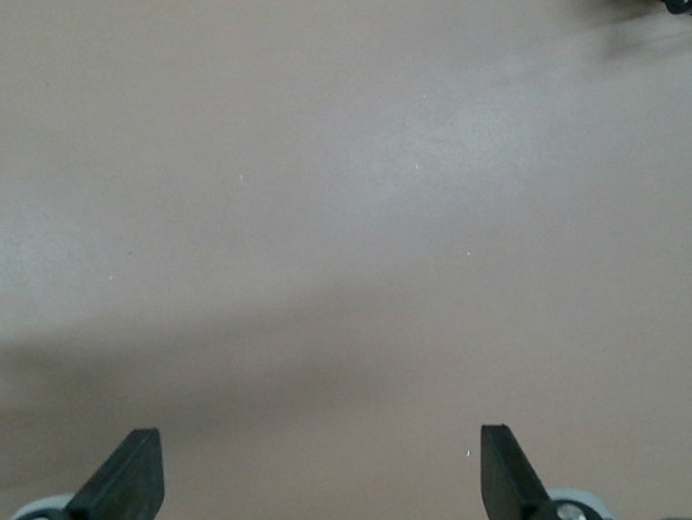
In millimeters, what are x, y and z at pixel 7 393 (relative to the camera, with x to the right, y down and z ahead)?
(-392, 154, 640)

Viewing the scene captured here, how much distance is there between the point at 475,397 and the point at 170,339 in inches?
13.86

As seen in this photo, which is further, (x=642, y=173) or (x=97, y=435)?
(x=97, y=435)

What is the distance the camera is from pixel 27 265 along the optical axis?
626 mm

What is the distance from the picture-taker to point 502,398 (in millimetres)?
612

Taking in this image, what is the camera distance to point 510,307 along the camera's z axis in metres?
0.603

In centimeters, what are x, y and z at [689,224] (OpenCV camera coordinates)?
(38.0, -3.9, 58.4)

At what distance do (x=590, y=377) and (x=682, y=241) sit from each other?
0.597 ft

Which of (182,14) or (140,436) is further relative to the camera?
(182,14)

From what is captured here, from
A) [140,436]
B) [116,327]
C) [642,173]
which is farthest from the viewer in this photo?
[116,327]

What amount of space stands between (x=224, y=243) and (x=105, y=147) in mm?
172

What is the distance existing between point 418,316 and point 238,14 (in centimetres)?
38.9

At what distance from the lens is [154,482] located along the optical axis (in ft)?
0.496

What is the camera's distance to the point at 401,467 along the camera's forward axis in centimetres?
62.6

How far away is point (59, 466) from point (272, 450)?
25.0 centimetres

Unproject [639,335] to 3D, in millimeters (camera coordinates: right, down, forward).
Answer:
(327, 84, 598)

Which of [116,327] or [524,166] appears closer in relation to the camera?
[524,166]

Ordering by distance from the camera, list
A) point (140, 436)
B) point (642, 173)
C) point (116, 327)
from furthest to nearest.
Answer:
1. point (116, 327)
2. point (642, 173)
3. point (140, 436)

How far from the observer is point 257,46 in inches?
23.25

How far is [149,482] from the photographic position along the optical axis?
14.5cm

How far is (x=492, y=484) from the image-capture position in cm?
13.9

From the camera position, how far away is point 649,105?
57.4 centimetres

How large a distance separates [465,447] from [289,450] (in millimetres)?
201
